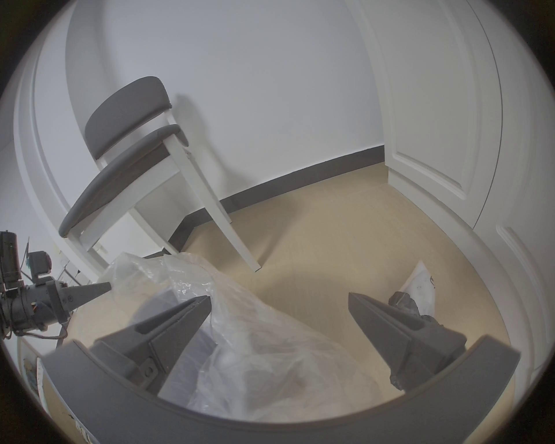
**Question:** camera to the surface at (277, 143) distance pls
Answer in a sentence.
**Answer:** Looking through the camera, the surface at (277, 143) is about 25 in away.

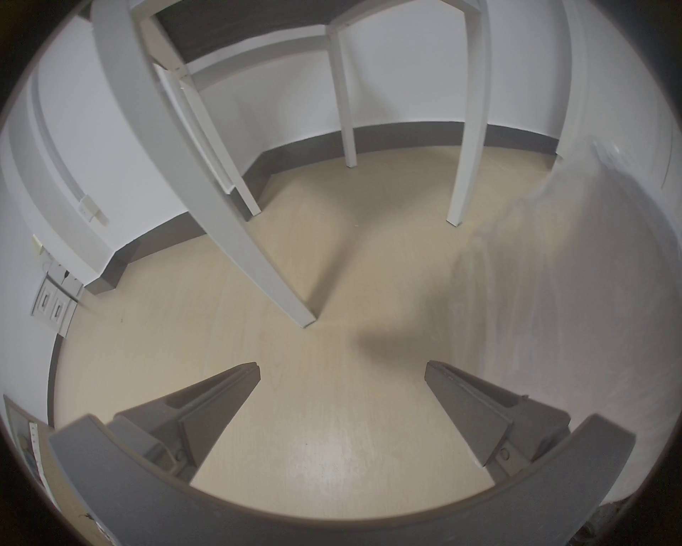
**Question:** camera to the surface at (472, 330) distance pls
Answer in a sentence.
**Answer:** Looking through the camera, the surface at (472, 330) is about 8 in away.

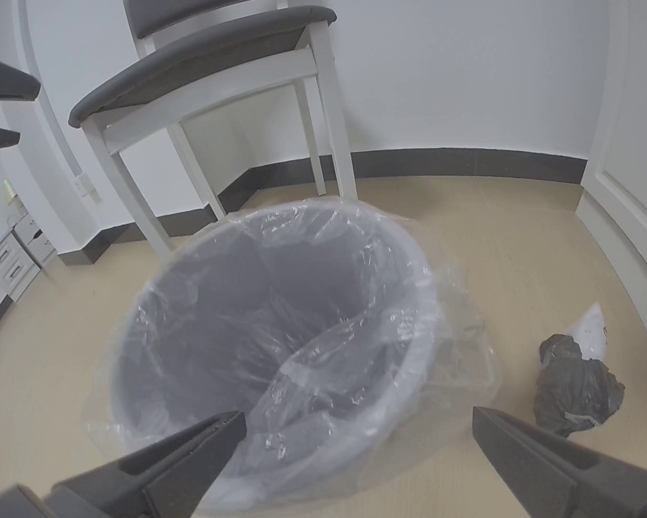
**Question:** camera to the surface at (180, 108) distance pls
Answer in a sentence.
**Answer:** Looking through the camera, the surface at (180, 108) is about 11 in away.

